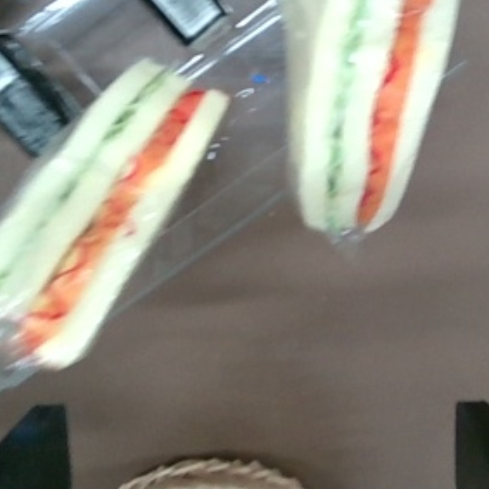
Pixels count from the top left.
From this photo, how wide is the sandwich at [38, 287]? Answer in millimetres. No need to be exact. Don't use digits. fifty-four millimetres
